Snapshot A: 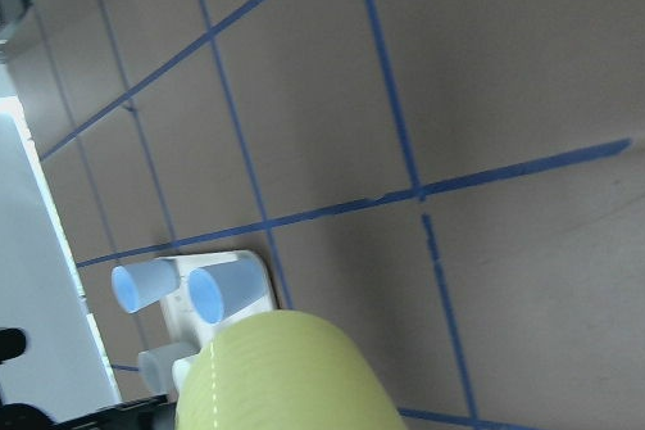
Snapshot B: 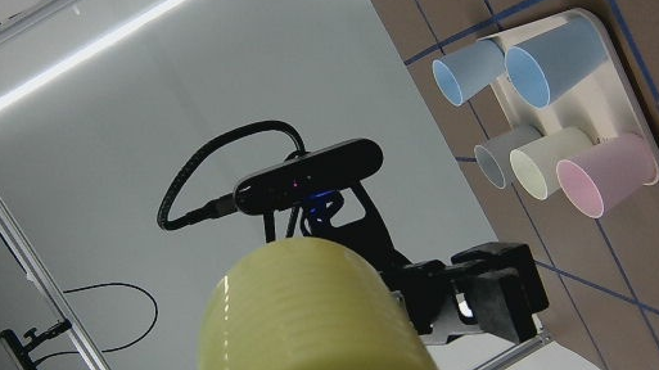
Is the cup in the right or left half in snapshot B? Right
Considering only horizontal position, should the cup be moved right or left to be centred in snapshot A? Right
